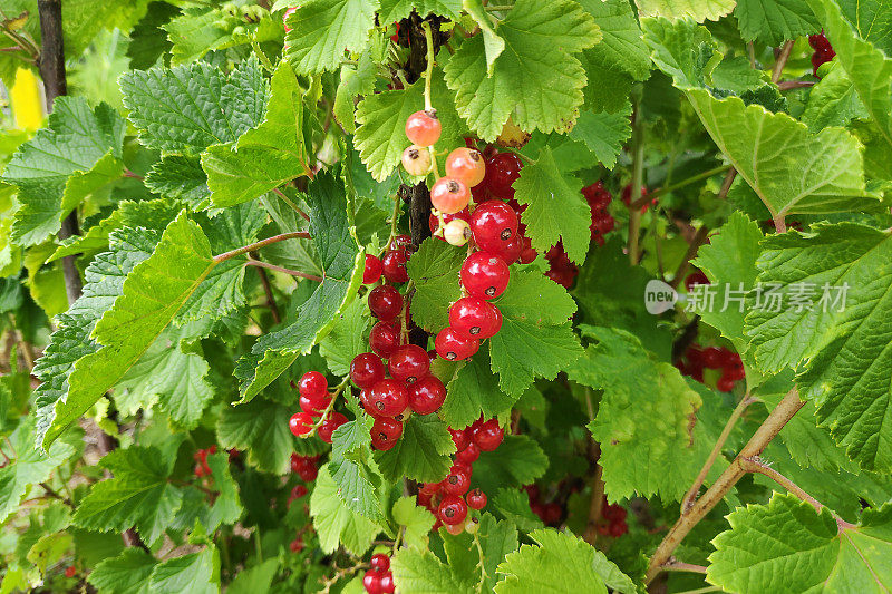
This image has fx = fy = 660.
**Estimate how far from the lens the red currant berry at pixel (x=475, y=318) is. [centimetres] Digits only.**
12.7

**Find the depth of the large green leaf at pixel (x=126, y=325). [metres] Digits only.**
0.118

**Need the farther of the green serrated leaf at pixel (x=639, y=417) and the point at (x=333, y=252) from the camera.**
green serrated leaf at pixel (x=639, y=417)

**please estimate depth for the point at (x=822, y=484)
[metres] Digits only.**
0.181

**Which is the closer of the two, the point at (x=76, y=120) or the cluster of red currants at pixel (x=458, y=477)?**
cluster of red currants at pixel (x=458, y=477)

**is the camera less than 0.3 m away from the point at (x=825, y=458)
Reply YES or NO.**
YES

